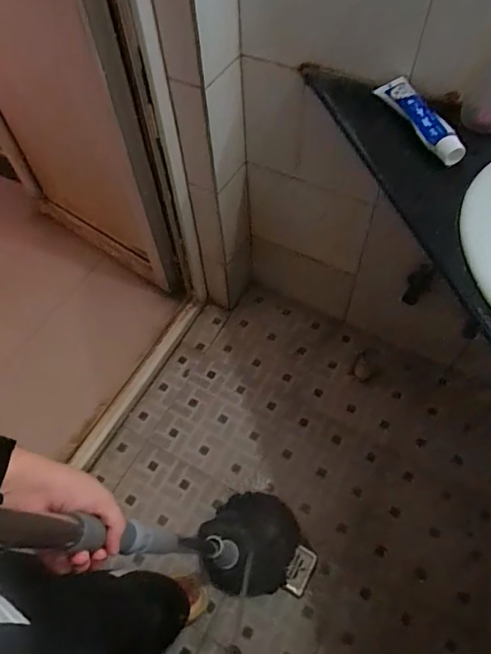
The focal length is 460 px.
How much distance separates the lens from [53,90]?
1.33 m

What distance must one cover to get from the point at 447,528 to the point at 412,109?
0.97m

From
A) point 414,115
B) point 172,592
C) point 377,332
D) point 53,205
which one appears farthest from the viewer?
point 53,205

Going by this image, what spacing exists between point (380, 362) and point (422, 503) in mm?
395

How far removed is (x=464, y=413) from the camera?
1.25 m

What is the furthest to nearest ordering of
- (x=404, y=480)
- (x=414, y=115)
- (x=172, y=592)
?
1. (x=404, y=480)
2. (x=172, y=592)
3. (x=414, y=115)

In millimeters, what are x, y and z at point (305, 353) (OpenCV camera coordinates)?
(184, 82, 1400)

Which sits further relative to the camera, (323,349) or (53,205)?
(53,205)

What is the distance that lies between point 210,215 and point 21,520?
1074mm

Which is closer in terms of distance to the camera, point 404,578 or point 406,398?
point 404,578

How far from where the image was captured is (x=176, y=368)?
138.4cm

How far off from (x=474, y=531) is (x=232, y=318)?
0.87 meters

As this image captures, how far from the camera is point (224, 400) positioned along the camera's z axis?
1.34m

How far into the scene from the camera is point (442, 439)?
1.25 meters

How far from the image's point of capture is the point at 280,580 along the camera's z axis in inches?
43.14

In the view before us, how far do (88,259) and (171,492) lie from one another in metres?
0.86

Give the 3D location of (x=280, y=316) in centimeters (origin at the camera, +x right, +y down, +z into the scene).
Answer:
(11.1, -3.3, 145.0)

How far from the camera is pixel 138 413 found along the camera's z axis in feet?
4.29

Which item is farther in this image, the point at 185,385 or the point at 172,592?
the point at 185,385

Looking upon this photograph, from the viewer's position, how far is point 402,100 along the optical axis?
72.5 cm

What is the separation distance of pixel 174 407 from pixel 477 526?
0.84 meters

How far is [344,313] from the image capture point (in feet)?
4.61

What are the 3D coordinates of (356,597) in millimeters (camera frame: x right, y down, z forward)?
(262, 635, 1080)
